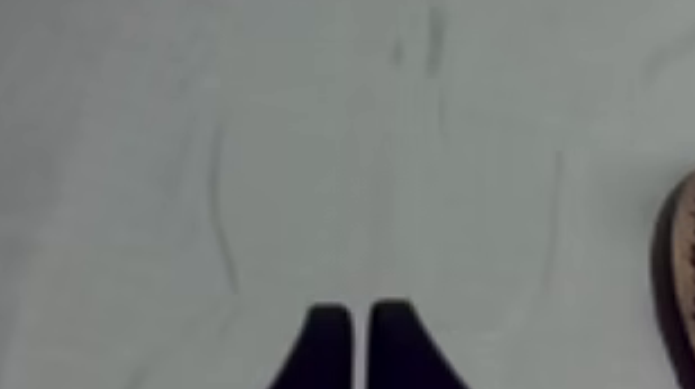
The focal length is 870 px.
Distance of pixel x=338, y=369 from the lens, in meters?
about 0.104 meters
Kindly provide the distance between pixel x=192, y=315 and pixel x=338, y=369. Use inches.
about 9.6 inches
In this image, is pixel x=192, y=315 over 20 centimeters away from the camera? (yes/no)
yes
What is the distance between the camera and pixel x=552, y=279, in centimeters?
about 39.8 centimeters
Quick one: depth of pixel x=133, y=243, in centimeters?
about 35.5 centimeters
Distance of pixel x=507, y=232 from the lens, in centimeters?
about 41.5 centimeters
